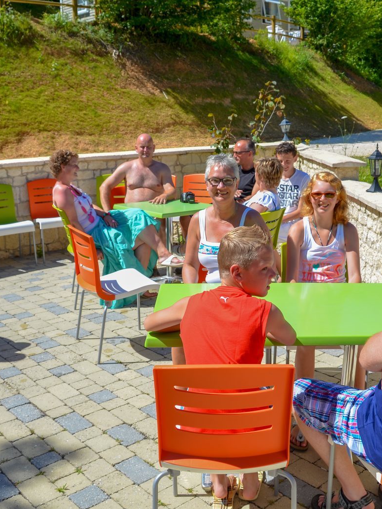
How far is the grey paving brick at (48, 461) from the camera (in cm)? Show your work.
Endpoints: (33, 465), (57, 453)
True size ≈ 15.0 cm
Apparent size = √((57 - 33)² + (465 - 453)²) = 27 px
Focal length ≈ 590 px
Depth = focal length × true size / apparent size = 590 × 15.0 / 27 = 327.8 cm
